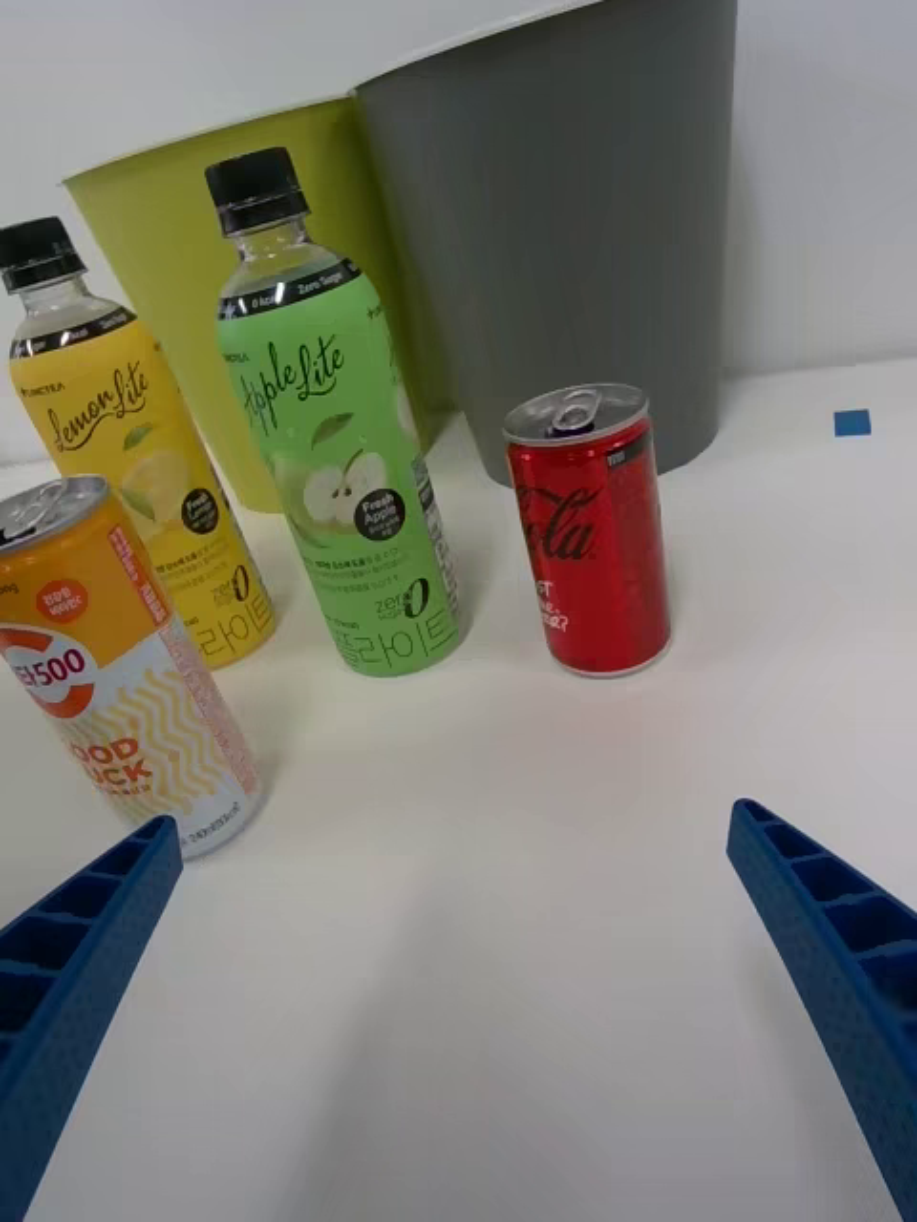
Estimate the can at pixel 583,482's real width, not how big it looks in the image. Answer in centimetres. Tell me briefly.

The true width of the can at pixel 583,482 is 5.0cm.

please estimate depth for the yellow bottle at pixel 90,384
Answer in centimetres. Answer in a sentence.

Measured from the camera, the yellow bottle at pixel 90,384 is 30.1cm away.

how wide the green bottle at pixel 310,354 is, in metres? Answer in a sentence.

The physical width of the green bottle at pixel 310,354 comes out to 0.060m.

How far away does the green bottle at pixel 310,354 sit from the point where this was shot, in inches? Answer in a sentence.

The camera is separated from the green bottle at pixel 310,354 by 10.3in.

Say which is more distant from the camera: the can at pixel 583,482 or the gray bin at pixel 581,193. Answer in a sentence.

Checking the can at pixel 583,482 against the gray bin at pixel 581,193, the farther from the camera turns out to be the gray bin.

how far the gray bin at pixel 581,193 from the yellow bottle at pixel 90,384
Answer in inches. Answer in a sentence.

The estimated distance from the yellow bottle at pixel 90,384 to the gray bin at pixel 581,193 is 9.3in.

